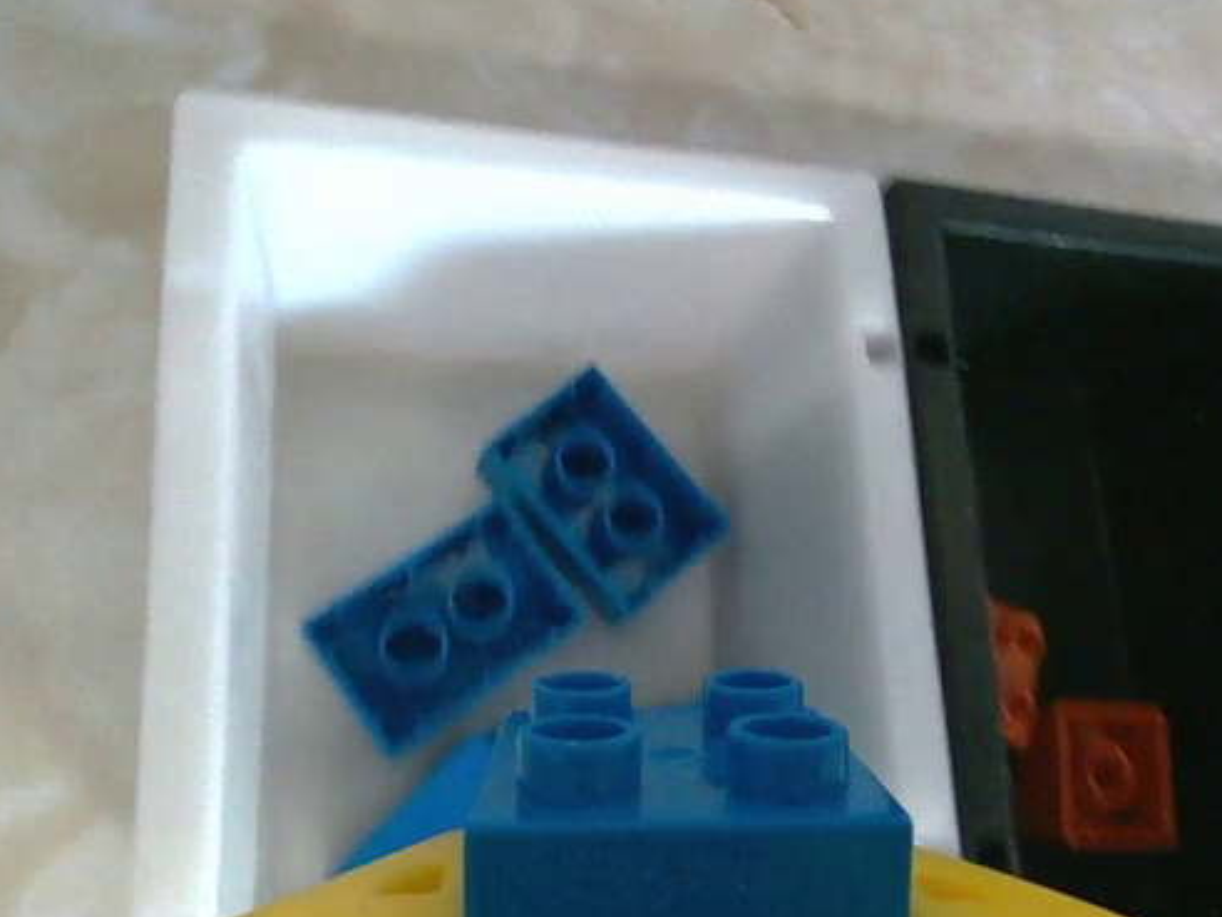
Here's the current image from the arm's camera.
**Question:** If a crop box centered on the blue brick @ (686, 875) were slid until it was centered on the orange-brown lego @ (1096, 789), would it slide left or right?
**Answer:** Right

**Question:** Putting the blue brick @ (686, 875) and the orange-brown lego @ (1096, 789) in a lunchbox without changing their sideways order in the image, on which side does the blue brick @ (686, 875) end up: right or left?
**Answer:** Left

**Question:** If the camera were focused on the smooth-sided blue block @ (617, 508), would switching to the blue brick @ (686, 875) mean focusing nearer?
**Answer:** Yes

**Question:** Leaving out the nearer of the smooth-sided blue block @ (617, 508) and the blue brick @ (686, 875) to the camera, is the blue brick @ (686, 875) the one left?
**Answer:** No

